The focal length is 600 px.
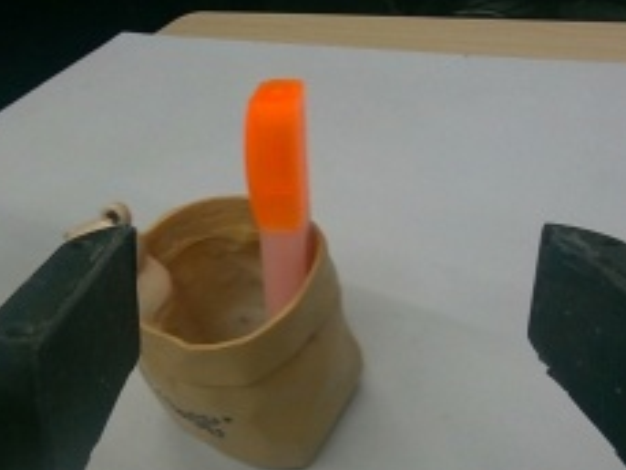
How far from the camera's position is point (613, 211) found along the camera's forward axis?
276 mm

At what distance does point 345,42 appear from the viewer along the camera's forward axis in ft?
1.728

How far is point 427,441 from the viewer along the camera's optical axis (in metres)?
0.214

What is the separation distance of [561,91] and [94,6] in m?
1.376

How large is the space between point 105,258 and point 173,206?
0.288 metres

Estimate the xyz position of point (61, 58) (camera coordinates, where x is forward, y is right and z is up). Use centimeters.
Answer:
(137.2, -59.9, 42.0)

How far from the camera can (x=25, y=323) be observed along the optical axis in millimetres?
65

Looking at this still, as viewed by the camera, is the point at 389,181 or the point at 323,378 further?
the point at 389,181

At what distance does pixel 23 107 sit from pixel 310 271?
0.469 metres

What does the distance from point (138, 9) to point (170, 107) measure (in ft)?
4.094

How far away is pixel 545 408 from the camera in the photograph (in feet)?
0.702

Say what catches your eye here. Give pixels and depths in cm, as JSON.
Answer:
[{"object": "small tan pouch", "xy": [250, 372], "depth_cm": 17.6}, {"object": "orange highlighter", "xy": [280, 173], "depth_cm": 16.9}]

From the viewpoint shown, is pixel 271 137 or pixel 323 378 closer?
pixel 271 137

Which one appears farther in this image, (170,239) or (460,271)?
(460,271)

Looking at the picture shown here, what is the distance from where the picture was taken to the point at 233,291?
0.257 meters

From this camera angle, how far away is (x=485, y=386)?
0.226 meters

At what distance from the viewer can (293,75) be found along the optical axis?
1.512ft

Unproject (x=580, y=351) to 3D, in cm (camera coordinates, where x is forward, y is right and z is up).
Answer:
(8.9, 3.9, -1.7)
